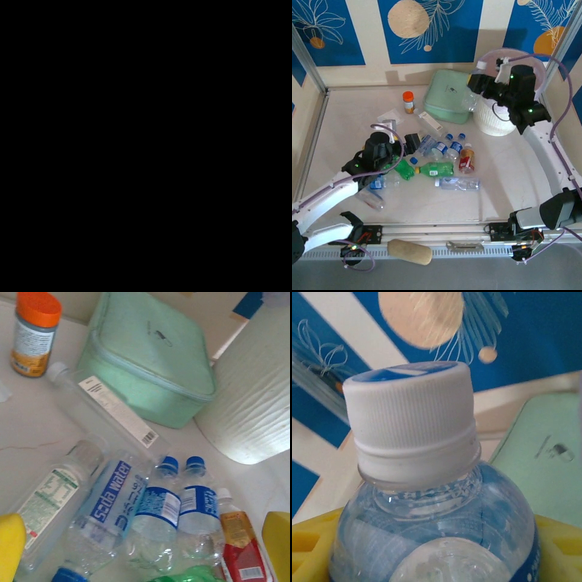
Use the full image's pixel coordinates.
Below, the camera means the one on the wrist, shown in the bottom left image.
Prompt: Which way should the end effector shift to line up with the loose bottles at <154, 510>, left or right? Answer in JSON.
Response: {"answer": "right"}

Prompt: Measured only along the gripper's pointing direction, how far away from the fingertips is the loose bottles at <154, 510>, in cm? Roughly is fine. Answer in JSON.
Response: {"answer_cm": 14}

